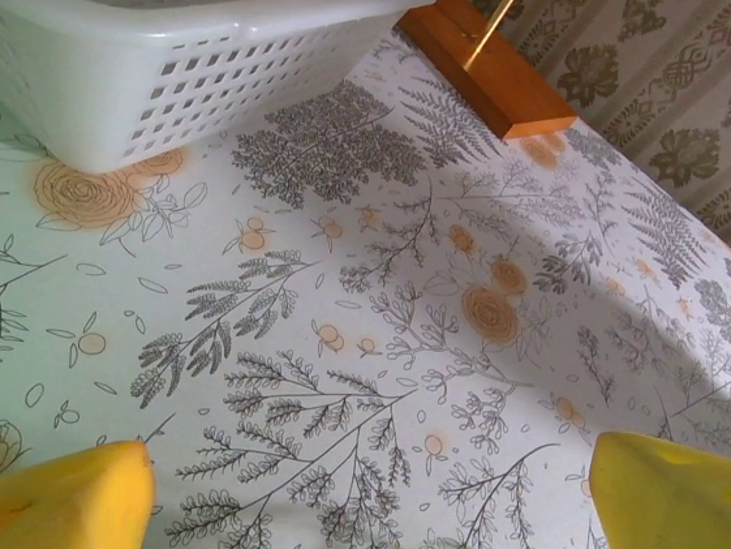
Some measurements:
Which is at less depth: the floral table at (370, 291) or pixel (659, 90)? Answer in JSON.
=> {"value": "floral table at (370, 291)"}
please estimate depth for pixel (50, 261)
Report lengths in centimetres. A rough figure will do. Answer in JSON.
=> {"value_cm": 20}
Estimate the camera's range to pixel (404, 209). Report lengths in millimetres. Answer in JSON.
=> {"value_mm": 319}
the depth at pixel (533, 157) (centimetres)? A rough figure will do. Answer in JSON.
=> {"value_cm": 44}
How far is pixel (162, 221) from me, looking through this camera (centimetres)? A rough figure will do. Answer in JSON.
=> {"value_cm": 23}
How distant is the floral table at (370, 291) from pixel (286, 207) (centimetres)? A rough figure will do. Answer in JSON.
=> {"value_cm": 6}
